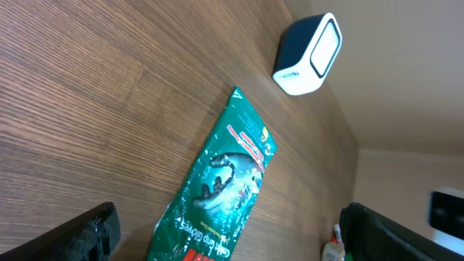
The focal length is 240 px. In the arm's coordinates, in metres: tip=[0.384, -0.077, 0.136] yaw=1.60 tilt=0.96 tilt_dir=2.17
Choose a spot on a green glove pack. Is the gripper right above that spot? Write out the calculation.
Green glove pack: at (200, 225)
Where the gripper would land: (89, 170)
Error right in the picture ~ 0.112 m
Error up in the picture ~ -0.075 m
Picture right, in the arm's axes = (cos(yaw), sin(yaw)) = (cos(1.60), sin(1.60)) = (-0.029, 1.000)
Picture up, in the arm's axes = (-sin(yaw), cos(yaw)) = (-1.000, -0.029)
Move = error right * picture right + error up * picture up = 0.112 * (-0.029, 1.000) + (-0.075) * (-1.000, -0.029) = (0.072, 0.114) m
New position = tip + move = (0.384, -0.077) + (0.072, 0.114) = (0.456, 0.037) m
Distance to move = sqrt(0.072**2 + 0.114**2) = 0.135 m
Lined up (within 0.02 m)? 0.135 >= 0.02, so no
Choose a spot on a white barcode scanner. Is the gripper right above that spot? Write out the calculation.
White barcode scanner: at (309, 44)
Where the gripper would land: (89, 170)
Error right in the picture ~ 0.287 m
Error up in the picture ~ 0.172 m
Picture right, in the arm's axes = (cos(yaw), sin(yaw)) = (cos(1.60), sin(1.60)) = (-0.029, 1.000)
Picture up, in the arm's axes = (-sin(yaw), cos(yaw)) = (-1.000, -0.029)
Move = error right * picture right + error up * picture up = 0.287 * (-0.029, 1.000) + 0.172 * (-1.000, -0.029) = (-0.180, 0.282) m
New position = tip + move = (0.384, -0.077) + (-0.180, 0.282) = (0.204, 0.205) m
Distance to move = sqrt((-0.180)**2 + 0.282**2) = 0.335 m
Lined up (within 0.02 m)? 0.335 >= 0.02, so no
